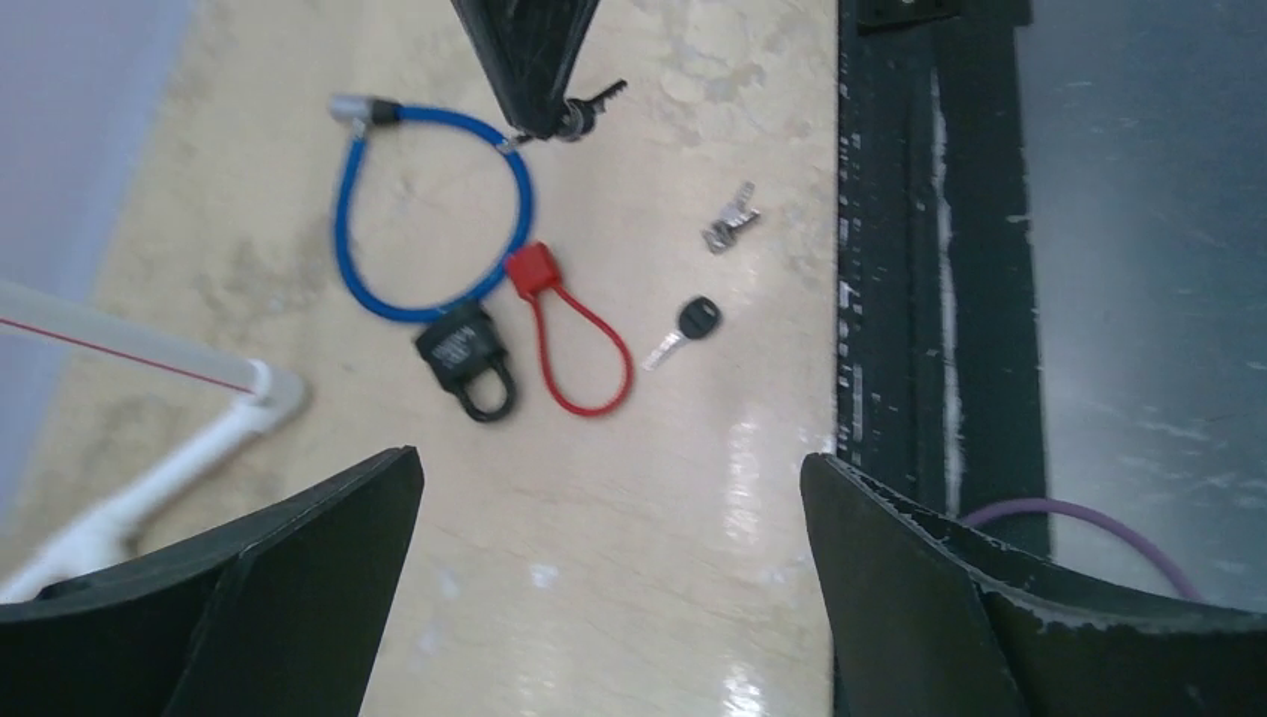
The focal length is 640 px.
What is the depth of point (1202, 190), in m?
0.367
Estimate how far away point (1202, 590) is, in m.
0.313
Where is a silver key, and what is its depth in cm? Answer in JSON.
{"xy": [737, 215], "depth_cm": 44.9}
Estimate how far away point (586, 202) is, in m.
0.491
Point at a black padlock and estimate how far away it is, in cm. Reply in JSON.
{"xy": [463, 351], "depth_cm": 45.0}
